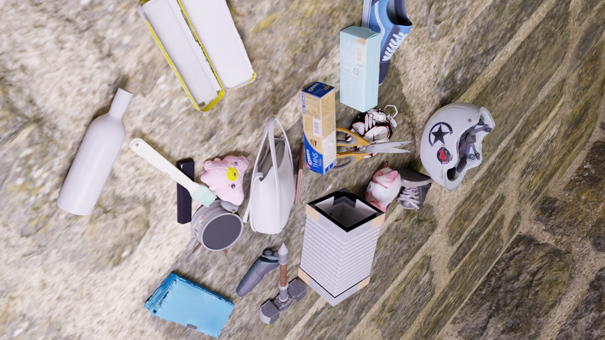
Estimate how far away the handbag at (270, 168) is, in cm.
86.7
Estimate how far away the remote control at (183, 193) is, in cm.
81.4
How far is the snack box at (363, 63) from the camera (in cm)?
94.7
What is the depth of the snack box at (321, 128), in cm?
95.7
